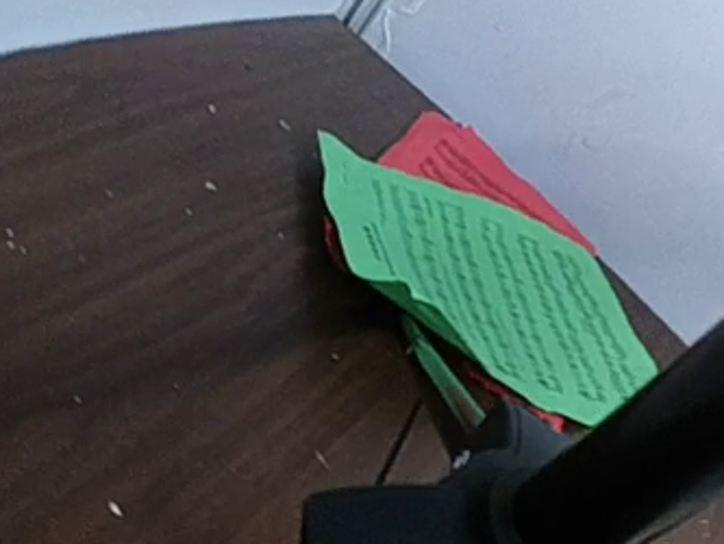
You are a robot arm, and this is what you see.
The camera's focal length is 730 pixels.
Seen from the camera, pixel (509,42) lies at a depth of 711mm.
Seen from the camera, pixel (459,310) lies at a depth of 476mm.
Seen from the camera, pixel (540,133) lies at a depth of 724mm.
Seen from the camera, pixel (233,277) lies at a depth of 406mm.
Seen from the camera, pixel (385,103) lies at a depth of 652mm.
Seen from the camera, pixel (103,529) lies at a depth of 268mm.
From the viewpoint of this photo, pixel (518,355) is 478mm away.
